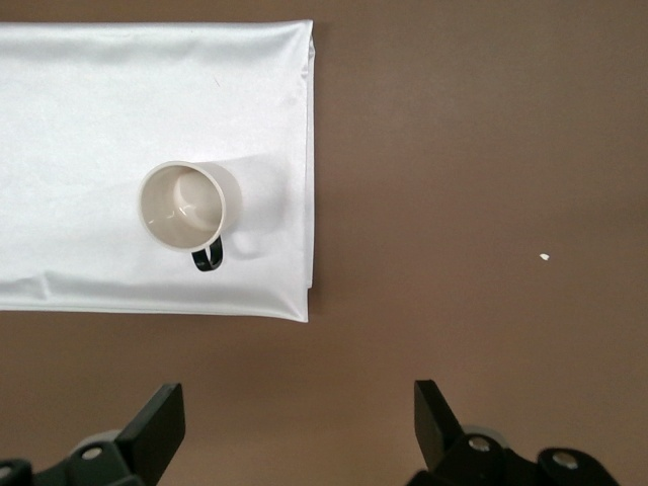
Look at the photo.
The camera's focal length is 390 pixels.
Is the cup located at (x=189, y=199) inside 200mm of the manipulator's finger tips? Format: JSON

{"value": false}

